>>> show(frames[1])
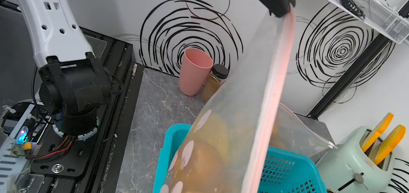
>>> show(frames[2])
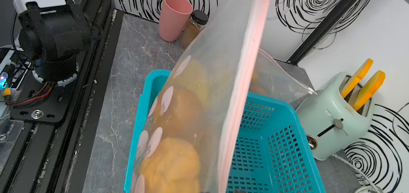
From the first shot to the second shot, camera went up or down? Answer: down
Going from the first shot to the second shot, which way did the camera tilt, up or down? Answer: down
